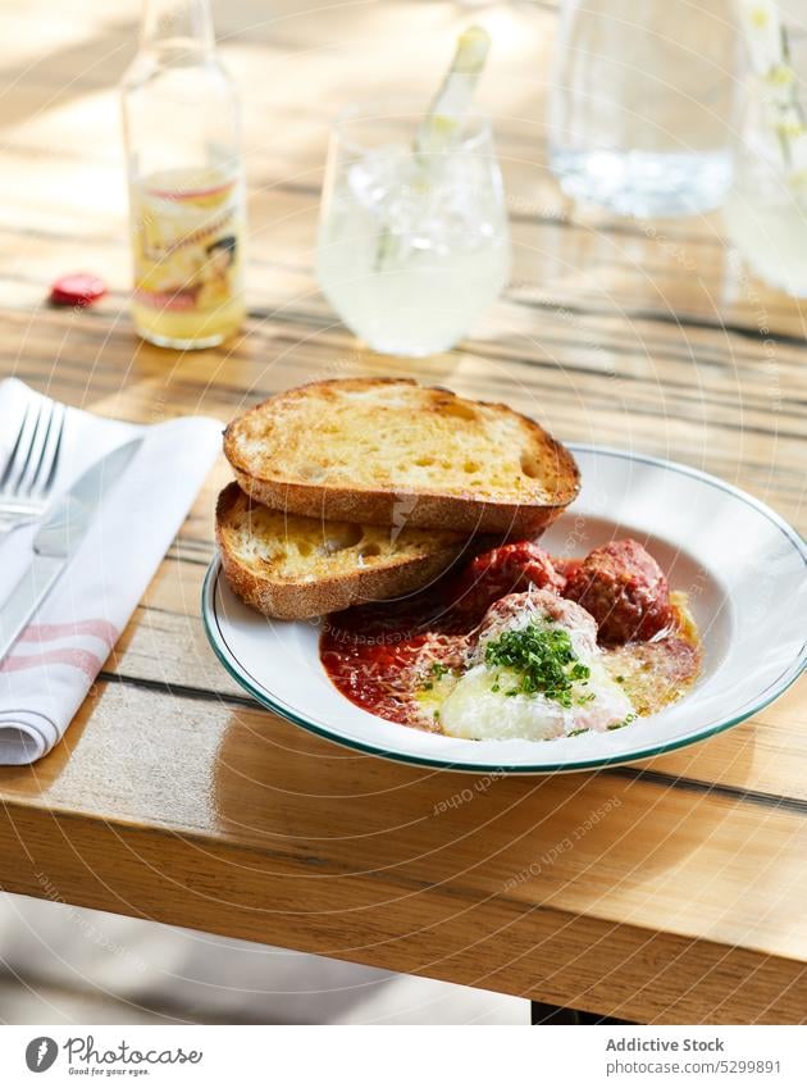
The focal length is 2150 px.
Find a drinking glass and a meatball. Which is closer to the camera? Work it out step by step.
Drinking glass: at (411, 228), depth ≈ 103.7 cm
Meatball: at (505, 576), depth ≈ 80.0 cm
Depths: 80.0 < 103.7
Closer: meatball
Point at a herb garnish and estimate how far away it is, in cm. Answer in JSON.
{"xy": [539, 661], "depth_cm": 74.9}
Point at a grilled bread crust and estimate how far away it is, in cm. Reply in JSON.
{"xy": [401, 458], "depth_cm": 86.5}
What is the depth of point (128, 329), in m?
1.100
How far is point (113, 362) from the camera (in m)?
1.067
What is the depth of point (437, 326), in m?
1.063
